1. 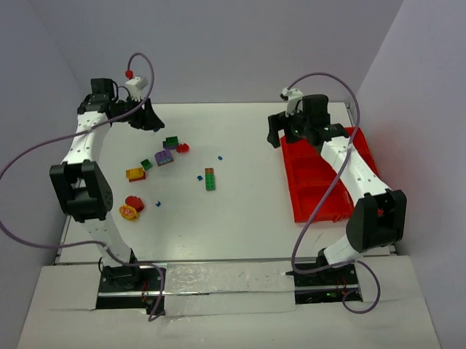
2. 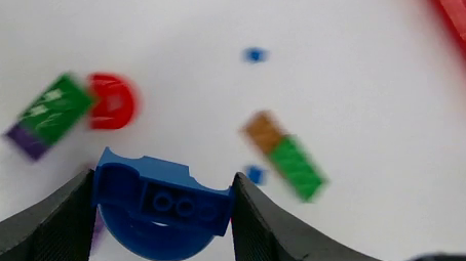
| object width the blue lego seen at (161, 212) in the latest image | 0.045 m |
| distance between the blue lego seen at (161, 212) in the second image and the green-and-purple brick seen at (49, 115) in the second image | 0.173 m |
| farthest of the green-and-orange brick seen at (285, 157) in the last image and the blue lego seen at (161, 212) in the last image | The green-and-orange brick |
